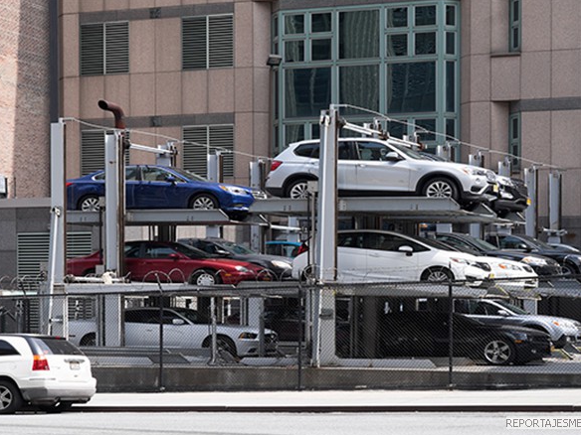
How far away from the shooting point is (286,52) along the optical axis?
46525 mm

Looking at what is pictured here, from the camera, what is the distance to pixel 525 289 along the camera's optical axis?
28279 millimetres

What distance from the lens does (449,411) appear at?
1924 centimetres

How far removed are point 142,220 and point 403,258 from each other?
6766mm

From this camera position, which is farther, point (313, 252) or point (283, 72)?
point (283, 72)

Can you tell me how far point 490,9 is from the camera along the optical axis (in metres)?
44.5

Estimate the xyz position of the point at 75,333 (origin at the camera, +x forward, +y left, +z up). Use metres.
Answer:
(29.46, 4.84, -2.61)

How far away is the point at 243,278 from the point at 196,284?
104 centimetres

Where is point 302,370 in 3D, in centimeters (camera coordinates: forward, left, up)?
(2518, -24, -297)

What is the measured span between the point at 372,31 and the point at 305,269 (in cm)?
1933

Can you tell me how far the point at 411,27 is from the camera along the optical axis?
4493 cm

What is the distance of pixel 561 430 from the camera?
50.4 ft

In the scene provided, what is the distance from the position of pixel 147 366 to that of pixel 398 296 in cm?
529

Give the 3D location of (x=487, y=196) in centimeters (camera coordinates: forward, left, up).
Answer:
(2855, -433, 47)

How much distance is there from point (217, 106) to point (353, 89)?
5278 mm

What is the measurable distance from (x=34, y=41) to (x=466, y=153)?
17044 millimetres

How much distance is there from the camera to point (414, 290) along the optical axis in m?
25.7

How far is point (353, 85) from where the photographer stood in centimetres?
4544

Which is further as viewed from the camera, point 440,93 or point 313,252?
point 440,93

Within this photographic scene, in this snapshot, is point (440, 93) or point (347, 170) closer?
point (347, 170)

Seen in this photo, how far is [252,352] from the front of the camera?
2807 centimetres
